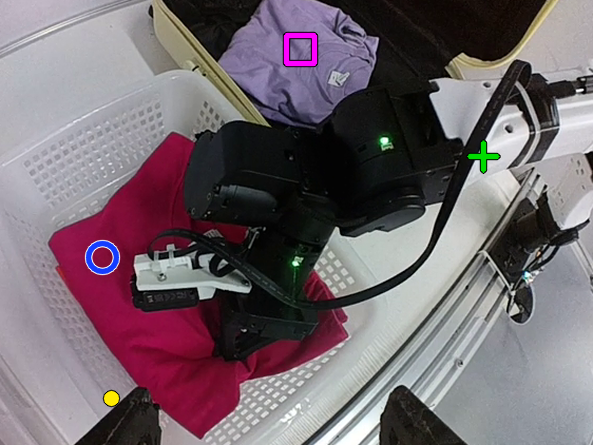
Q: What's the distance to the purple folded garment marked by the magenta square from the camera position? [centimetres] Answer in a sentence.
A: The purple folded garment marked by the magenta square sits 55.2 cm from the camera.
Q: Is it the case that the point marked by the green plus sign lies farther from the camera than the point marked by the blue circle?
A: no
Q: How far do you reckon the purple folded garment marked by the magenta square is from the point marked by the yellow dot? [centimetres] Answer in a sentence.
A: distance from the purple folded garment marked by the magenta square to the point marked by the yellow dot is roughly 55.2 cm
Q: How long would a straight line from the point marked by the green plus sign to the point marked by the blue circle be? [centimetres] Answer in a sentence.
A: The point marked by the blue circle lies at a distance from the point marked by the green plus sign of about 32.3 cm.
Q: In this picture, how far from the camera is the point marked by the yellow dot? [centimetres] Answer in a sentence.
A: The image puts the point marked by the yellow dot at a depth of 23.0 cm.
